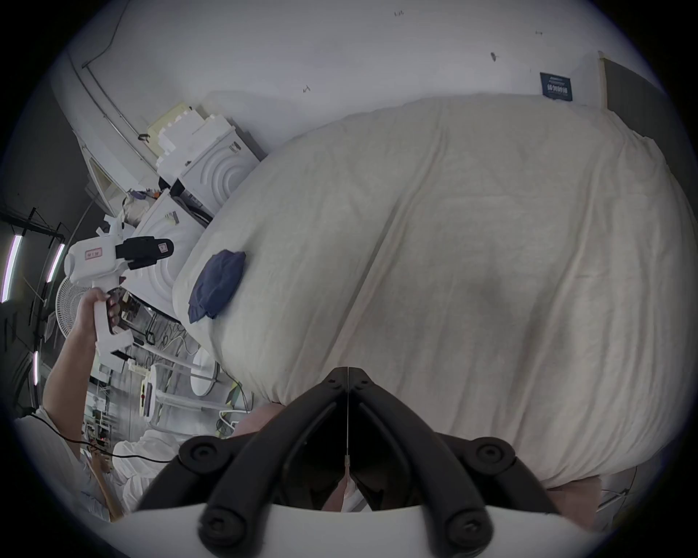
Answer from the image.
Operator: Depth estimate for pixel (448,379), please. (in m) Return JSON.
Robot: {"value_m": 0.181}
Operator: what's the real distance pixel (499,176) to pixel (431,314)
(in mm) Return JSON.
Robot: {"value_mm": 272}
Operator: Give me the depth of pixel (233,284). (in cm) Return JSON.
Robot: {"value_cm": 43.9}
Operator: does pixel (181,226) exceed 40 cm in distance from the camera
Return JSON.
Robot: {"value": true}
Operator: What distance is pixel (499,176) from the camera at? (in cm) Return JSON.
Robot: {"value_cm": 26.1}
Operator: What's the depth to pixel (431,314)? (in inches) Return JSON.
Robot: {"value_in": 8.8}
